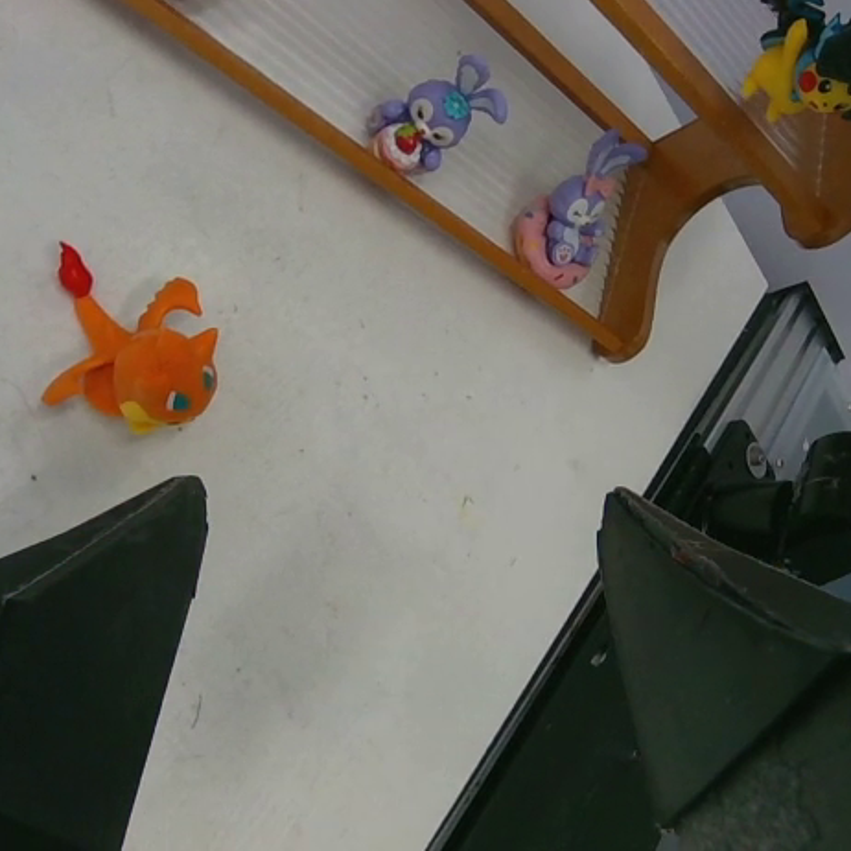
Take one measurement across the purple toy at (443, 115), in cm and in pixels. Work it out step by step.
True span ≈ 7.2 cm
Endpoints: (376, 155), (490, 88)
Span in pixels = √((490 - 376)² + (155 - 88)²) = 132 px
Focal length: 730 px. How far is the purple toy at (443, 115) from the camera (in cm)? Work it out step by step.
Depth = focal length · true span / span in pixels = 730 · 7.2 / 132 = 39.8 cm
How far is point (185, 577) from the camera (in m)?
0.140
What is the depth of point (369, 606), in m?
0.370
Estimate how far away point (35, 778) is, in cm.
8.7
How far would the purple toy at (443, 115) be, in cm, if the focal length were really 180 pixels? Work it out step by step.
Depth = focal length · true span / span in pixels = 180 · 7.2 / 132 = 9.8 cm
